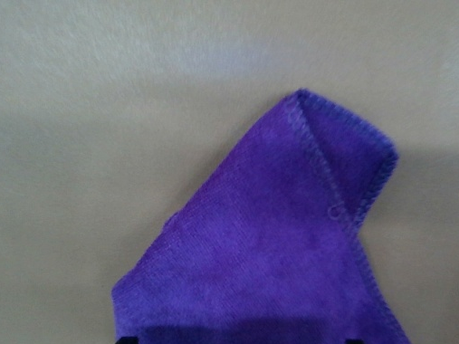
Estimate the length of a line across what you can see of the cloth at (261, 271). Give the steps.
True span ≈ 11.6 cm
Endpoints: (112, 296), (365, 254)
Apparent span = √((365 − 112)² + (296 − 254)²) = 256 px
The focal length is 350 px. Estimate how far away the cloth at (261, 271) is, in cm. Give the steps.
Distance from the camera = focal length × true span / apparent span = 350 × 11.6 / 256 = 15.9 cm
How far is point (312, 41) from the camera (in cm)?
13.8
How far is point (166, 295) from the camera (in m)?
0.154
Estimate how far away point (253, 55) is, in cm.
13.9
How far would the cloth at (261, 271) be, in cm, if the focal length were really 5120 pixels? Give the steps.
Distance from the camera = focal length × true span / apparent span = 5120 × 11.6 / 256 = 232.0 cm
